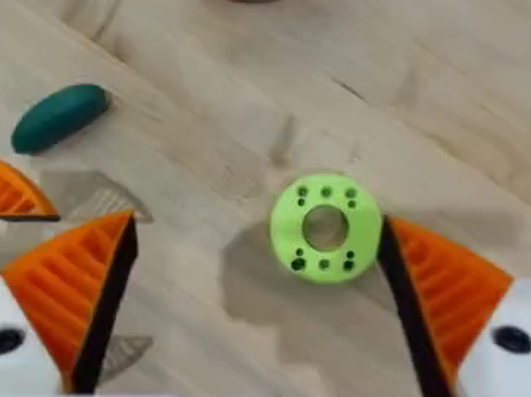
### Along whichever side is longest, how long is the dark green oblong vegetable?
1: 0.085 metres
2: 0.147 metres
1

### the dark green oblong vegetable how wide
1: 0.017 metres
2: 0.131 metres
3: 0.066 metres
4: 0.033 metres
4

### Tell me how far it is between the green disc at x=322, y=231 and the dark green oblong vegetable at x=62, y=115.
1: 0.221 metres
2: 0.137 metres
1

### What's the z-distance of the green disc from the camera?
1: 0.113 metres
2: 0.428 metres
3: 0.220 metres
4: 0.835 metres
2

